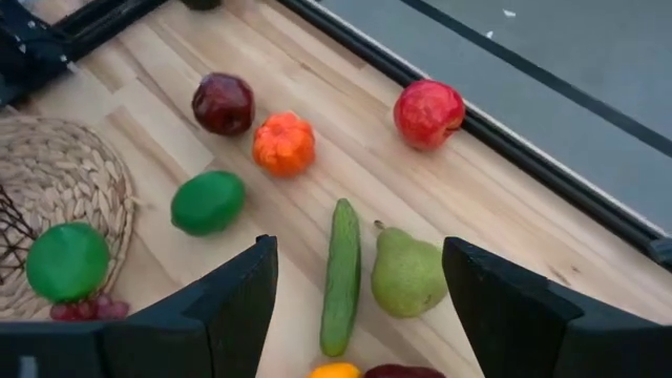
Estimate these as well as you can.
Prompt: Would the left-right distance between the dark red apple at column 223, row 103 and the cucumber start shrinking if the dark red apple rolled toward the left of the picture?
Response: no

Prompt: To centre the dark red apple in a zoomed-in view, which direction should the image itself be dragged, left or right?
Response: right

